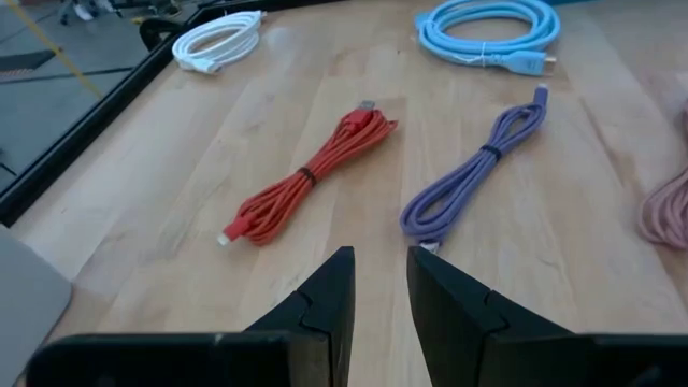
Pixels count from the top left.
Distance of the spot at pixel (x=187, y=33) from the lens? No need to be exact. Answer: 20 in
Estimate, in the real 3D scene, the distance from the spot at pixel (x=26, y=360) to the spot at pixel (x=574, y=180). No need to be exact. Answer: 15 in
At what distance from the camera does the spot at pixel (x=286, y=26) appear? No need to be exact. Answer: 20 in
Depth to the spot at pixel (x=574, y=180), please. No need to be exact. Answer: 9 in
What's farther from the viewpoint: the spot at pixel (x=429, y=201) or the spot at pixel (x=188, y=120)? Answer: the spot at pixel (x=188, y=120)
